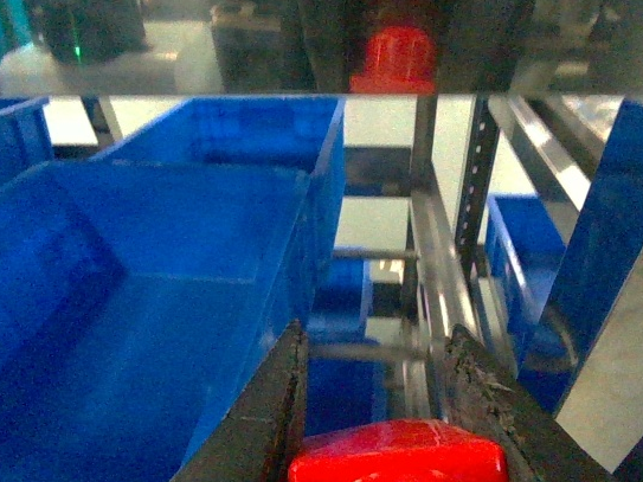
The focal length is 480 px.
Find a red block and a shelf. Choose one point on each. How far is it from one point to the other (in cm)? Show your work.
Red block: pixel (394, 466), depth ≈ 6.8 cm
Shelf: pixel (425, 229), depth ≈ 76.8 cm
Gap across the image ≈ 14.6 cm
Depth gap = 76.8 - 6.8 = 70.0 cm
Straight-line distance = sqrt(gap across the image^2 + depth gap^2) = sqrt(14.6^2 + 70.0^2) = 71.5 cm
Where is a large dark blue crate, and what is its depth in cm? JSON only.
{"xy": [148, 289], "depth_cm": 61.3}
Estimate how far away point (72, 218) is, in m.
0.592
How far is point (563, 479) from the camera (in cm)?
6.2
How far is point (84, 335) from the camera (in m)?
0.552
